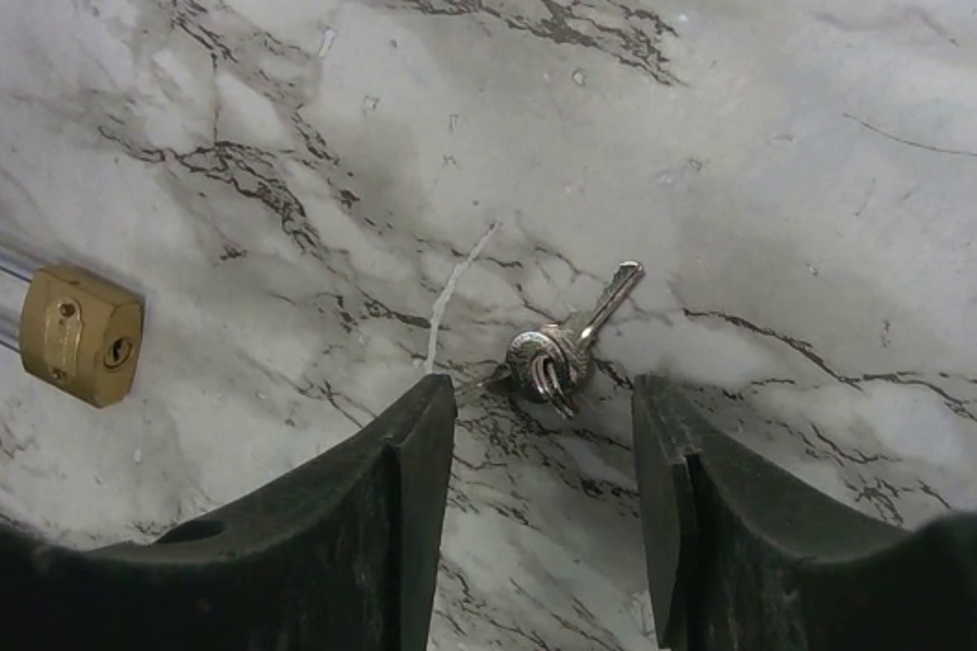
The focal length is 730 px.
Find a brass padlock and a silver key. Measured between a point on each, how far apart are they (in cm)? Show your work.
Brass padlock: pixel (80, 336), depth ≈ 18.0 cm
Silver key: pixel (549, 360), depth ≈ 16.0 cm
Difference across the image ≈ 11.8 cm
Depth difference = 18.0 - 16.0 = 2.0 cm
Total distance = √(difference across the image² + depth difference²) = √(11.8² + 2.0²) = 12.0 cm
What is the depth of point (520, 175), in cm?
15.6
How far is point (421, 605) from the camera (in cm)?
10.3
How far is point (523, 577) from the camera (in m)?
0.172
